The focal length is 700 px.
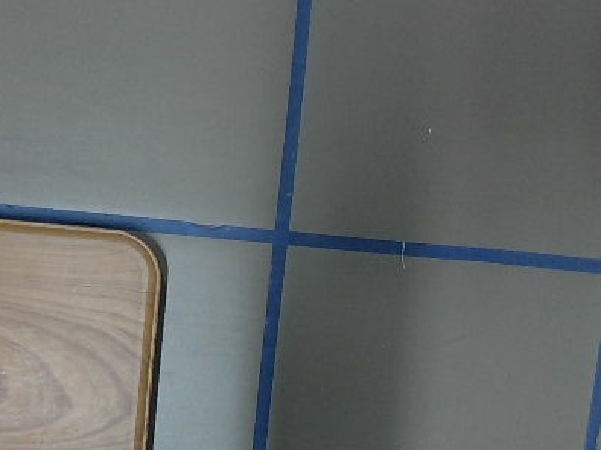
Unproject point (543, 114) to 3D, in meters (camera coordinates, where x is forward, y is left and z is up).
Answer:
(0.512, -0.169, 0.076)

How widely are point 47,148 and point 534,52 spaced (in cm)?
34.5

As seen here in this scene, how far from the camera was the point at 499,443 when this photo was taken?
52.0 cm

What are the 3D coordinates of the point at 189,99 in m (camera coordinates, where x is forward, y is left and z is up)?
(0.490, 0.077, 0.087)

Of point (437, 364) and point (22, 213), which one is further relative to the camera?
point (437, 364)

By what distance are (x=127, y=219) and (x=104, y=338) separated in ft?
0.283

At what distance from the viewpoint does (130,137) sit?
0.487m

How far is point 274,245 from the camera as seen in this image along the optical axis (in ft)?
1.637

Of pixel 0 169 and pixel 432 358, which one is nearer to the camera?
pixel 0 169

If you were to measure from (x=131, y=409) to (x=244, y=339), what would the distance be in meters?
0.096

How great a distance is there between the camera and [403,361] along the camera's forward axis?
1.676 ft

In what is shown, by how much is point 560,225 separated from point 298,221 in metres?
0.186

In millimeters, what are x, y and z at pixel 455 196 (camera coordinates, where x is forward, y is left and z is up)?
(509, -109, 19)

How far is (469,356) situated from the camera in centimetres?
51.5

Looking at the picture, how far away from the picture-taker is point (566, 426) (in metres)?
0.523

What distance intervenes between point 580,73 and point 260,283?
26.6 cm

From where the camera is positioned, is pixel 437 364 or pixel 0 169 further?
pixel 437 364

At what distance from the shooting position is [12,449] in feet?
1.593

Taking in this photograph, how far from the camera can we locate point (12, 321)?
0.483m

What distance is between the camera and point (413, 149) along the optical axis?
0.505 metres

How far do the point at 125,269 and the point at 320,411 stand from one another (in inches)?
6.83
